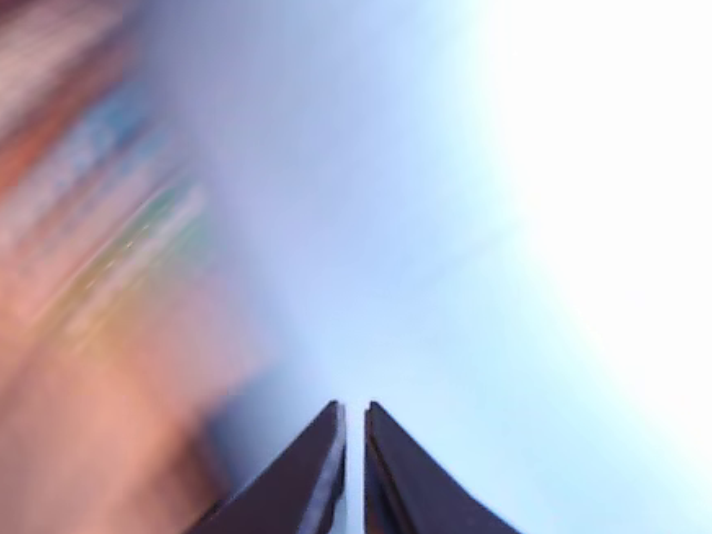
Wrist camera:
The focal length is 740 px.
Query: What's the z-distance of the point at (196,258) from the camera?
Result: Depth: 26.5 inches.
Query: What's the z-distance of the point at (97,64) from the camera?
Result: Depth: 29.0 inches.
Query: What's the z-distance of the point at (155,314) from the camera?
Result: Depth: 24.8 inches.
Query: What's the z-distance of the point at (82,51) from the camera?
Result: Depth: 28.7 inches.
Query: What's the z-distance of the point at (2,40) from the camera?
Result: Depth: 28.0 inches.
Query: What's the z-distance of the point at (183,368) from the camera?
Result: Depth: 23.7 inches.
Query: How far away does the point at (105,133) sit from the point where this was shot?
Result: Depth: 28.6 inches.
